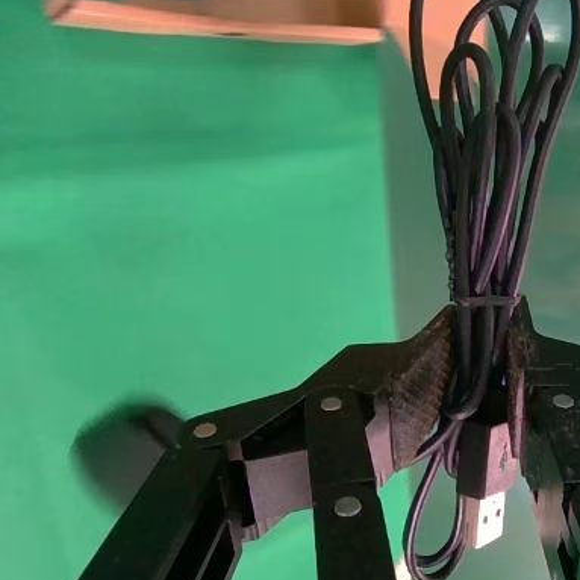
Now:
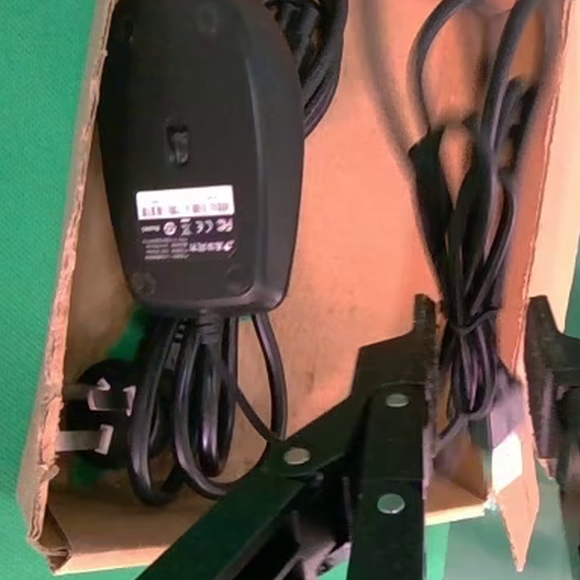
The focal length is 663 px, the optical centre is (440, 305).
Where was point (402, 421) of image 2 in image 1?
on the gripper
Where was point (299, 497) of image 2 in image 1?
on the gripper
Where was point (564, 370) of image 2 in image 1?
on the gripper
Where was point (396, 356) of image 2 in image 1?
on the gripper
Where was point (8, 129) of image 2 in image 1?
out of view
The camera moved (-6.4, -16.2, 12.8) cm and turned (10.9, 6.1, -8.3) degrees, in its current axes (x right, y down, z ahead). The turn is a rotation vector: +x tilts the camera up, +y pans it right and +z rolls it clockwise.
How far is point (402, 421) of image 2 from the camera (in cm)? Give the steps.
In image 1: it moves with the camera, so can't triangulate
Depth by eye ≈ 10.7 cm
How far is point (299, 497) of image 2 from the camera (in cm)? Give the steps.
In image 1: it moves with the camera, so can't triangulate
Depth by eye ≈ 9.3 cm
